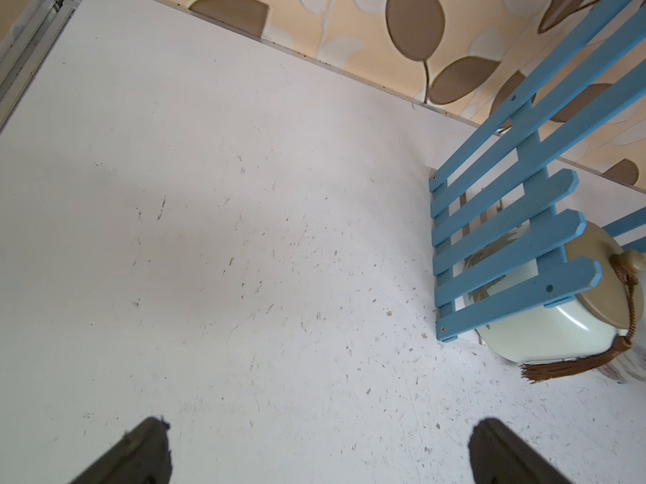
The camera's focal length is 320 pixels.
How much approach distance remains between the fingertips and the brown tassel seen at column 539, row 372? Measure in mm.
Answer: 182mm.
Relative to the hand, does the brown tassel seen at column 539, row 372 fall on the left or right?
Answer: Right.
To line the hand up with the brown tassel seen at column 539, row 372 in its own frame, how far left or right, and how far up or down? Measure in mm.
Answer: Right: 228mm; down: 166mm.
